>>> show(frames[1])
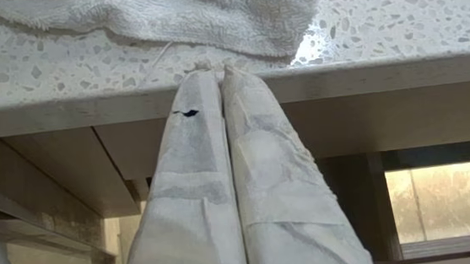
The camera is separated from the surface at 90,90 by 20.2 centimetres.
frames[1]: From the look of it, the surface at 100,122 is 22.4 centimetres from the camera.
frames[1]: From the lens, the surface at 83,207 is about 62.1 centimetres away.
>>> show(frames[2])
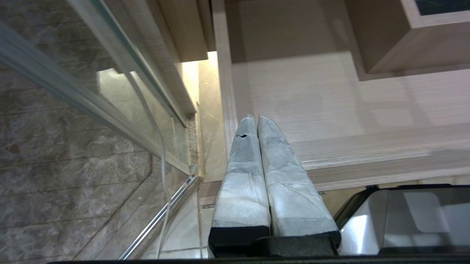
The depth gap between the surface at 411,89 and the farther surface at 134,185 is 18.5 centimetres.
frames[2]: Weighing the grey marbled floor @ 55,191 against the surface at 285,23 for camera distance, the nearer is the surface at 285,23.
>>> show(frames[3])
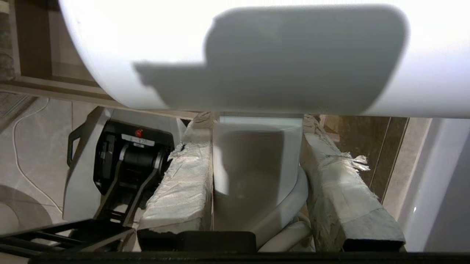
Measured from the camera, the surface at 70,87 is 80.9 centimetres away.
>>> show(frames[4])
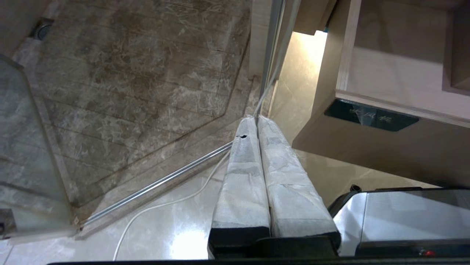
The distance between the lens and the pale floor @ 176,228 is 65.3 centimetres.
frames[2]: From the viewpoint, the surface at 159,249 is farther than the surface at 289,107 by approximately 15.8 centimetres.
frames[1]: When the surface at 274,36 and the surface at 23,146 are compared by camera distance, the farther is the surface at 23,146.
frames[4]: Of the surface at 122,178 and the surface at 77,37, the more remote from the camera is the surface at 77,37.
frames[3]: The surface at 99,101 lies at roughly 68.5 centimetres from the camera.
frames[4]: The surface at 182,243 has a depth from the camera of 60.7 centimetres.
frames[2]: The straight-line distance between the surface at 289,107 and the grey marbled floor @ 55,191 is 61.8 centimetres.
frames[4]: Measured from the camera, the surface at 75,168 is 36.5 centimetres away.
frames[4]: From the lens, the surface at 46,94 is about 85.2 centimetres away.
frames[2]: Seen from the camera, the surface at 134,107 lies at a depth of 31.1 centimetres.
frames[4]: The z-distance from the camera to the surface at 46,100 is 83.4 centimetres.
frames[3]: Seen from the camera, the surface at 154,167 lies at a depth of 89.9 centimetres.
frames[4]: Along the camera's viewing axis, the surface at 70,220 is 68.4 centimetres out.
